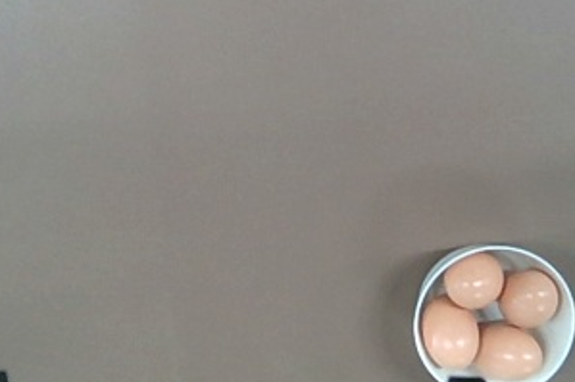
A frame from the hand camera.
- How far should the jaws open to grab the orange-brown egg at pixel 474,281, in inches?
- To fit around the orange-brown egg at pixel 474,281, the fingers should spread 1.7 inches.
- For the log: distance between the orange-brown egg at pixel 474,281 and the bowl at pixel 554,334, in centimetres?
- Measured point to point, the orange-brown egg at pixel 474,281 and the bowl at pixel 554,334 are 7.6 centimetres apart.
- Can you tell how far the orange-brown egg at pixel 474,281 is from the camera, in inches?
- The z-distance from the camera to the orange-brown egg at pixel 474,281 is 20.8 inches.
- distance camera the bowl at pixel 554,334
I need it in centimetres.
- Looking through the camera, the bowl at pixel 554,334 is about 53.9 centimetres away.
